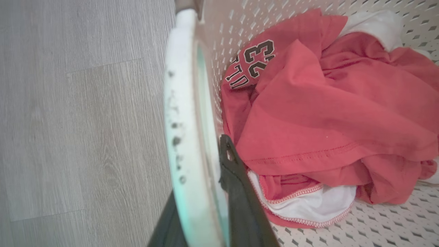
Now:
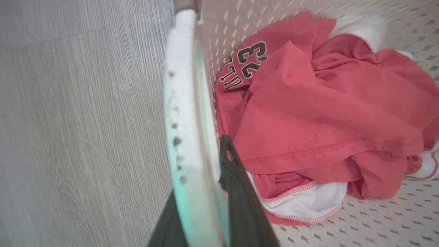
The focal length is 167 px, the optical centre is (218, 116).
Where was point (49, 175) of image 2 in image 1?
[99, 153]
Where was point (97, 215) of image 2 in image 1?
[130, 181]
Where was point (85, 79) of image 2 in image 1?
[129, 89]
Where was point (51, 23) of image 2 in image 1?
[108, 54]
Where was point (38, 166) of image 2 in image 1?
[91, 146]
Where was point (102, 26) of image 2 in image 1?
[141, 56]
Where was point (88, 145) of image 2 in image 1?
[128, 132]
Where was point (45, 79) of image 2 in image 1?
[102, 89]
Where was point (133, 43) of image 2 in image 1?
[161, 66]
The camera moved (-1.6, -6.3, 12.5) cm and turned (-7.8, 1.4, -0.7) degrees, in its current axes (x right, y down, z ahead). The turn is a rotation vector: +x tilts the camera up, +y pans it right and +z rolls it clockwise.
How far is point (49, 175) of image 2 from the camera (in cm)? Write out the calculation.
Same point in image 1: (99, 153)
Lens distortion: too large to triangulate
Estimated depth ~ 24.6 cm
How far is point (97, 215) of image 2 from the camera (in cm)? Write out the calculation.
Same point in image 1: (130, 181)
Lens distortion: too large to triangulate
Estimated depth ~ 25.1 cm
